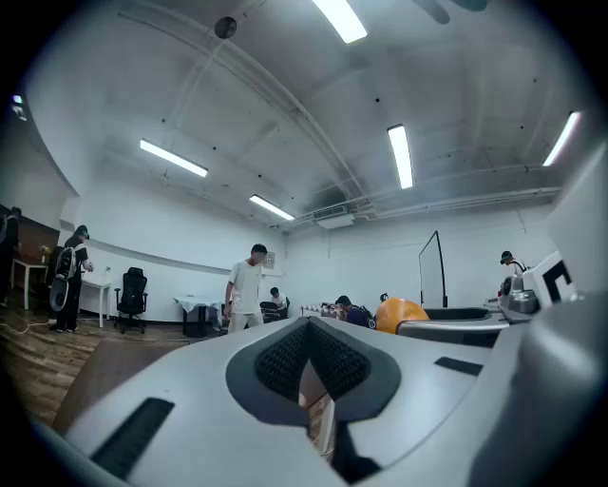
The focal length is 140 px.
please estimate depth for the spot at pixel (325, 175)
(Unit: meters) 3.10 m
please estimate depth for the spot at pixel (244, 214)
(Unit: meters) 4.02 m
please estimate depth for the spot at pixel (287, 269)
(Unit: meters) 5.19 m
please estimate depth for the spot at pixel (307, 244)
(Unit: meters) 4.95 m
